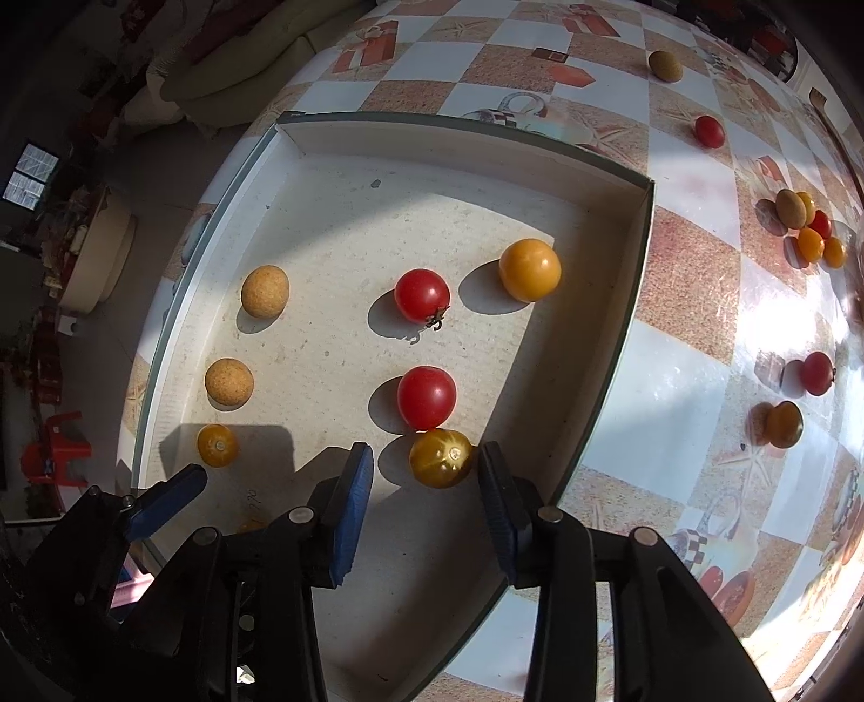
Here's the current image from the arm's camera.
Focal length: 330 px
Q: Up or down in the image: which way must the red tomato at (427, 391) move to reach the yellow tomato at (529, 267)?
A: up
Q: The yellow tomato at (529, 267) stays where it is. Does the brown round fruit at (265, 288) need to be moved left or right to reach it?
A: right
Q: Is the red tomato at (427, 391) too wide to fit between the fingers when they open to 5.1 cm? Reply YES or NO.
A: NO
